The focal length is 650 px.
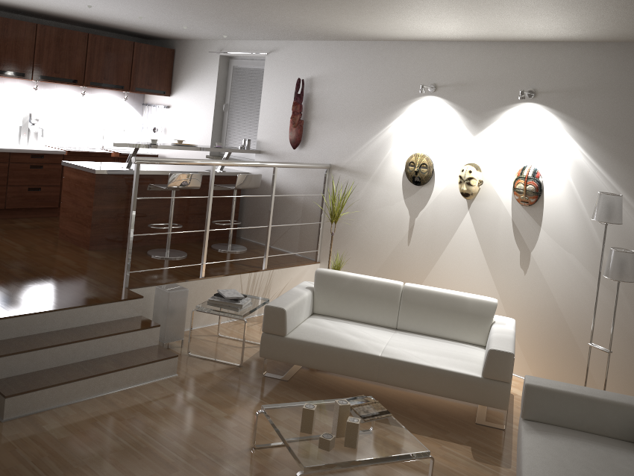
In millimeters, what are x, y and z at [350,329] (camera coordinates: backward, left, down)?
(-5069, -260, 681)

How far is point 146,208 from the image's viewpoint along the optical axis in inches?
269

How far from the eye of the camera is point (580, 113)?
16.6ft

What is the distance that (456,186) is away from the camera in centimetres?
586

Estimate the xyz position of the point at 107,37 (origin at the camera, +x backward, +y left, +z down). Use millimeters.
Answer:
(-7844, 2572, -2444)

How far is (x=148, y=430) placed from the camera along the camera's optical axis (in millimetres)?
4119

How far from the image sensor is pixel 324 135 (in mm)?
6883

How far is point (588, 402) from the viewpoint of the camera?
12.3 feet

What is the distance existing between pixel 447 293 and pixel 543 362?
106 centimetres

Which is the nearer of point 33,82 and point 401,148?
point 401,148

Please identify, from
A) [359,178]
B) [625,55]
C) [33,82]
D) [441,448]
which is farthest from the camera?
[33,82]

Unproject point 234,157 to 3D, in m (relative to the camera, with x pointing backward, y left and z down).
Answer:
(-8.12, 1.03, -1.01)

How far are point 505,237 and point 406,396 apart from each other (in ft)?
5.29

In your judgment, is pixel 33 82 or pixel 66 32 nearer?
pixel 66 32

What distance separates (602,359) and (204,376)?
3.01 meters

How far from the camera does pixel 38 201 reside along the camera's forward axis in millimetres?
7715

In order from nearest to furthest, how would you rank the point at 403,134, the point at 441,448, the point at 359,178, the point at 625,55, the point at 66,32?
the point at 441,448 → the point at 625,55 → the point at 403,134 → the point at 359,178 → the point at 66,32

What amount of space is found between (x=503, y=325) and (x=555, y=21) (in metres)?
2.24

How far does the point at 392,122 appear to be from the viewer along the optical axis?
6.28 metres

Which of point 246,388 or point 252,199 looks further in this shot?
point 252,199

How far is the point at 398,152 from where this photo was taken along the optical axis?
246 inches

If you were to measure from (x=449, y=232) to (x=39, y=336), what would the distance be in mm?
3426

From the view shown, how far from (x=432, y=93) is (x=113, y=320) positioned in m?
3.36
